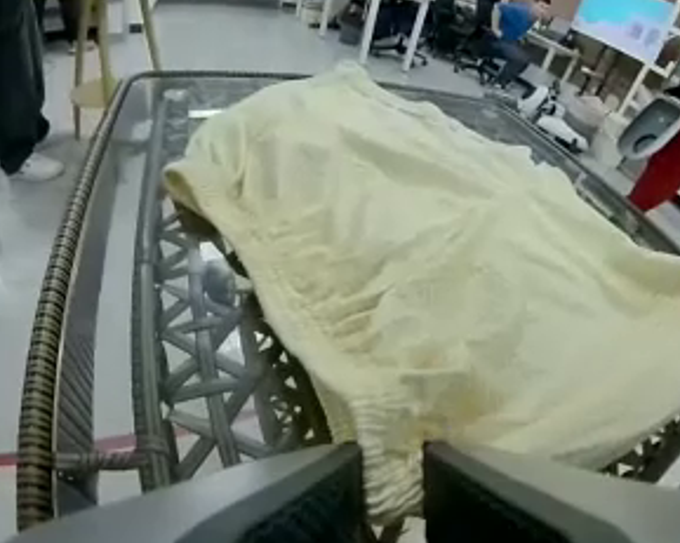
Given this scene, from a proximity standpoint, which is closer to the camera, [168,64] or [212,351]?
[212,351]

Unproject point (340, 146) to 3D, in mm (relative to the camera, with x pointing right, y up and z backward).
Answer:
(-1, 102, -282)

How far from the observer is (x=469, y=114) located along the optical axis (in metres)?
0.526

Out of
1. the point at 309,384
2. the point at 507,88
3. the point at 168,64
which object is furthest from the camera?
the point at 507,88

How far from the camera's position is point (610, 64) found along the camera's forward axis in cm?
301.5

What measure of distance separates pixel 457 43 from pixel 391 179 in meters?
5.207

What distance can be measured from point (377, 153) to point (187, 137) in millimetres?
190

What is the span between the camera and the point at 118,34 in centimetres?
260.3

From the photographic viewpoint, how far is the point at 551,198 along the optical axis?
31.1cm

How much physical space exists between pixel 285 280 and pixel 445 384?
0.312ft

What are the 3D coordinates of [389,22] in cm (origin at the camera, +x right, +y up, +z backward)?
(46.5, 264.4, -328.1)

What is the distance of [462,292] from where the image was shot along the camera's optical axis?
206 mm

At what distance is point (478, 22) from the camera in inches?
145.62

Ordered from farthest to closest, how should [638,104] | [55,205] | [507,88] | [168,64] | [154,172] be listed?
[507,88] > [638,104] > [168,64] > [55,205] > [154,172]

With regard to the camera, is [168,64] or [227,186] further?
[168,64]

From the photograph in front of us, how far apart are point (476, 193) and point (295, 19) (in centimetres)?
492.5

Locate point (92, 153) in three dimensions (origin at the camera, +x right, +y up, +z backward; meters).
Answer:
(-0.209, 0.098, -0.266)

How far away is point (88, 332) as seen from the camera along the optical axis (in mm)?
169

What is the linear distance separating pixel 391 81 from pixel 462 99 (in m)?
2.727

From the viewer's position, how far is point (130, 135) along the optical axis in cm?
30.9

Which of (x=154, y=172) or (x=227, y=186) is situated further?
(x=154, y=172)

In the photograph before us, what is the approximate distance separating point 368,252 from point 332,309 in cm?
4.8

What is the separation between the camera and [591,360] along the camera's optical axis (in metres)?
0.173
